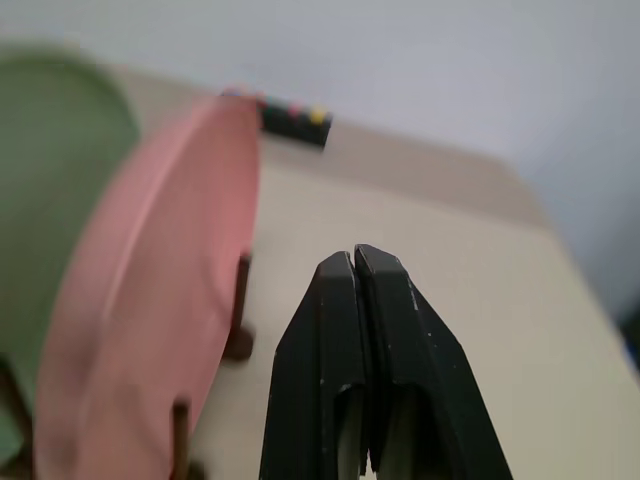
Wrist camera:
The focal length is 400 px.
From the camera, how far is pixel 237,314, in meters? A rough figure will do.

About 0.26 meters

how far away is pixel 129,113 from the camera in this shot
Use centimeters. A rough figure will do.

About 20 centimeters

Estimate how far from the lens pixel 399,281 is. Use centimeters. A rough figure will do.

About 7 centimeters

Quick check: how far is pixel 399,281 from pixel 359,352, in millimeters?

About 18 millimeters

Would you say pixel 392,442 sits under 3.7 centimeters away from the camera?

No

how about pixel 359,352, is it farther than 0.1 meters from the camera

No

